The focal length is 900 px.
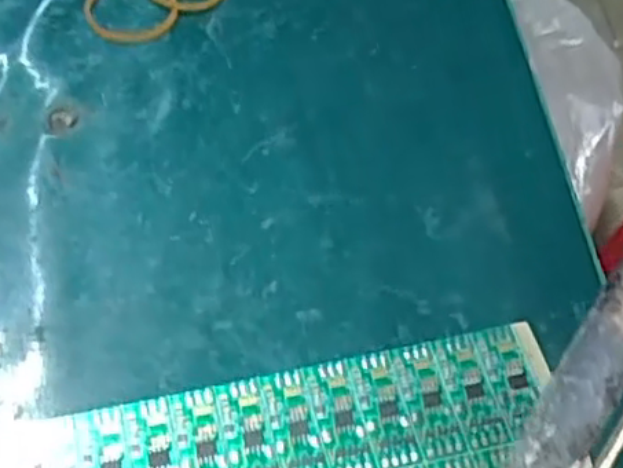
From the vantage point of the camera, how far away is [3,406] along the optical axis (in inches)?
8.91

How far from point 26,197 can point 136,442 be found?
0.087 metres

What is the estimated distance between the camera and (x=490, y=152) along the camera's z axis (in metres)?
0.291

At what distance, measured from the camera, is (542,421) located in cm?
17.4

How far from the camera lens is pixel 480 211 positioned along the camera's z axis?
275 mm

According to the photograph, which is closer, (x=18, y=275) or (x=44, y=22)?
(x=18, y=275)

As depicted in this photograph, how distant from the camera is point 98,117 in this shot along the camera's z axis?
0.285 meters

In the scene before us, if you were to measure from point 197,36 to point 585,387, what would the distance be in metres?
0.192

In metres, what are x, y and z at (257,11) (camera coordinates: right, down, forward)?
(-0.019, -0.079, 0.319)

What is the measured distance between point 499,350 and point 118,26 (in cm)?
17.0

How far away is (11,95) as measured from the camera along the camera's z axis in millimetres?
289

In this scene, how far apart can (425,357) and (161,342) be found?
72 millimetres

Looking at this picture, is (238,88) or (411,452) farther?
(238,88)

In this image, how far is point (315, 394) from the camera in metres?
0.234

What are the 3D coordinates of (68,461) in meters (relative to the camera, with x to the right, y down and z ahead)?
(-0.060, 0.056, 0.218)

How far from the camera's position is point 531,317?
0.255m

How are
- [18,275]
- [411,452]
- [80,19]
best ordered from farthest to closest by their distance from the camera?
[80,19], [18,275], [411,452]

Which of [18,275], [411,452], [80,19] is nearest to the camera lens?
[411,452]

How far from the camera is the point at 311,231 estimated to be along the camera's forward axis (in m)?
0.267

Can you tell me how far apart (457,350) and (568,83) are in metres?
0.535

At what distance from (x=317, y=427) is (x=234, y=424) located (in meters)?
0.021

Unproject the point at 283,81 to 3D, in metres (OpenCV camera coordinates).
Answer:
(-0.009, -0.051, 0.302)
